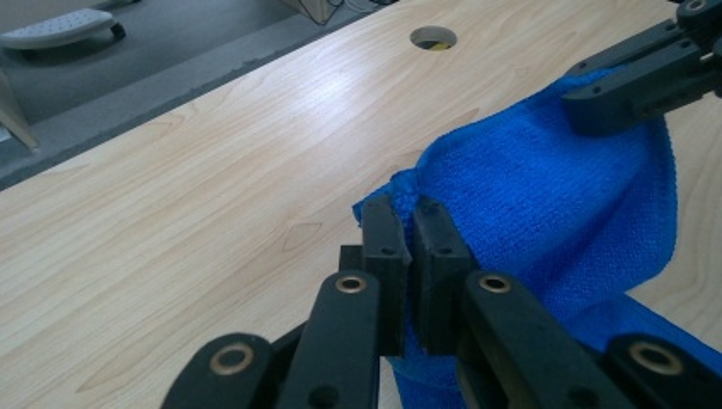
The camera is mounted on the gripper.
Is the surface at (206, 79) in front of the surface at (610, 113), as seen from the camera?
No.
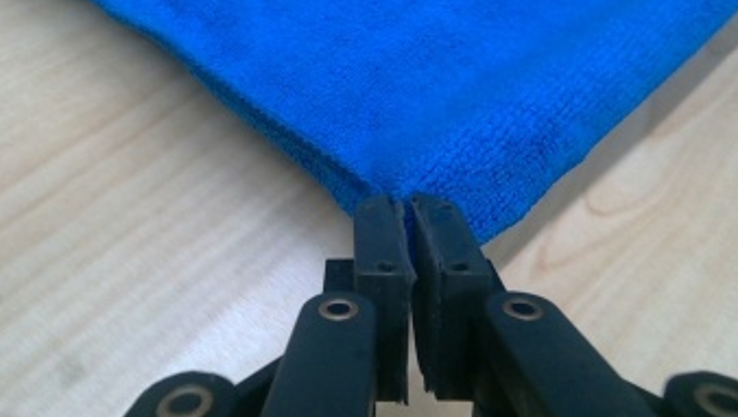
Is the surface at (470, 372) in front of the surface at (295, 236), as seen from the camera?
Yes.
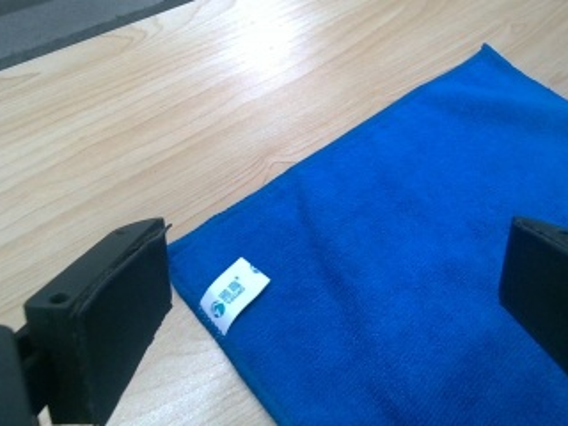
Is the surface at (343, 231) in front of the surface at (366, 48), as seen from the camera?
Yes.
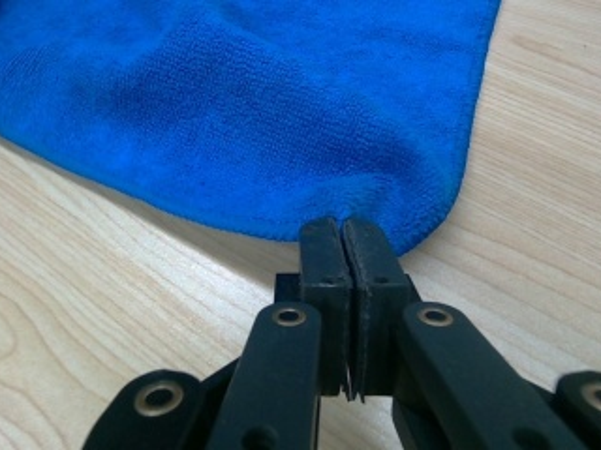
Is the surface at (205, 134) in front of the surface at (200, 299), as seen from the camera?
No.
